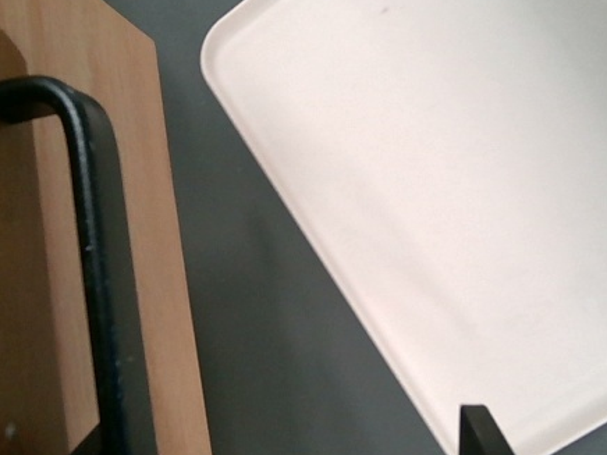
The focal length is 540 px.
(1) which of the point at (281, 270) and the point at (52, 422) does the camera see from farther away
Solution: point at (281, 270)
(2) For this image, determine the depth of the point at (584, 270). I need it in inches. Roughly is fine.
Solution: 13
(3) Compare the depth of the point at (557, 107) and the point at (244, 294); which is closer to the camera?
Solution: point at (557, 107)
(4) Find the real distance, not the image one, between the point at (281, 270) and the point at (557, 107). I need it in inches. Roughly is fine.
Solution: 9
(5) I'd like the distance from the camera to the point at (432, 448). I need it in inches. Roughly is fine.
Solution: 14
